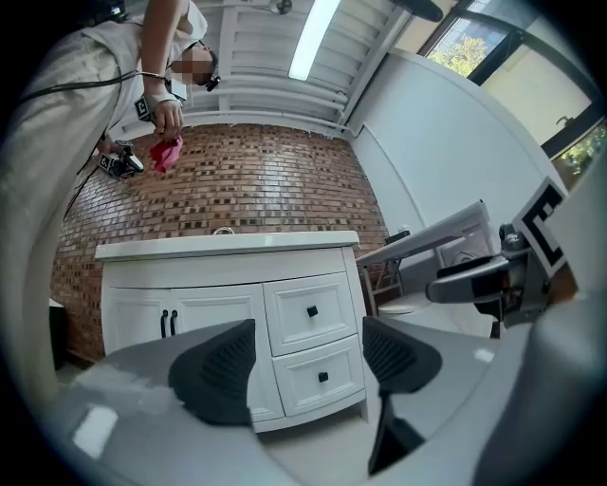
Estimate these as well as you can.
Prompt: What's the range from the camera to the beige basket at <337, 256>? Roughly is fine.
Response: There isn't a beige basket in this view.

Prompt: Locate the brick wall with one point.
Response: <237, 189>

